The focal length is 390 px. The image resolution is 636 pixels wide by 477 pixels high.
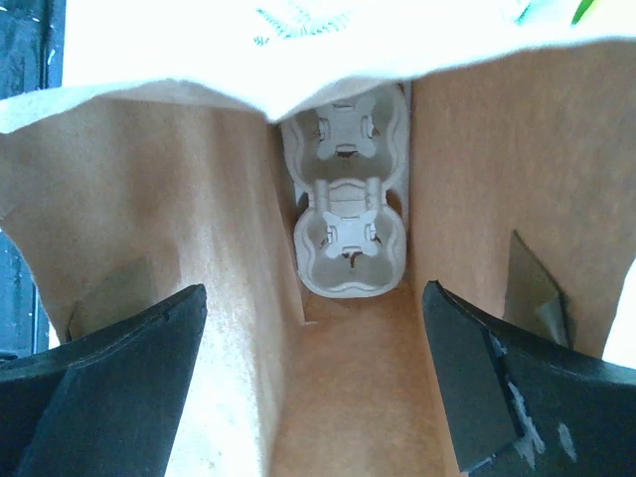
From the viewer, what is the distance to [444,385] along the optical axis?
12.6cm

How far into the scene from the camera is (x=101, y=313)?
10.6cm

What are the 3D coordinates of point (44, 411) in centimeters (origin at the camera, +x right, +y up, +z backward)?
(-4.4, -2.7, -6.2)

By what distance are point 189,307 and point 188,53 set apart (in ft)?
0.865

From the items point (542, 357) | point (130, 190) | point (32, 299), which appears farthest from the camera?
point (32, 299)

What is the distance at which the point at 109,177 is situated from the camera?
11.3 centimetres

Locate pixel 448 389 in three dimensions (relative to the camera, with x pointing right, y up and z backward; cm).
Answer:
(4.1, -4.6, -12.2)

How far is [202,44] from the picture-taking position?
0.317 meters

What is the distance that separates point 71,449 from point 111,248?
0.058 metres

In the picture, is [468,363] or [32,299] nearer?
[468,363]

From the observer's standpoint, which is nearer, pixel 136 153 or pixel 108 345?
pixel 108 345

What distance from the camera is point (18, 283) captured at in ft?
1.130

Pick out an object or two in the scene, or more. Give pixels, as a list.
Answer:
- pale moulded cup carrier [348,230]

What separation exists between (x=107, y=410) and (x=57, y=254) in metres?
0.041

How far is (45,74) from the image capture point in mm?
291

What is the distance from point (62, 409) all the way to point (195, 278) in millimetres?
98

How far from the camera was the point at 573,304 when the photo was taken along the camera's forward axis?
89mm

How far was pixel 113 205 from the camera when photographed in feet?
0.376
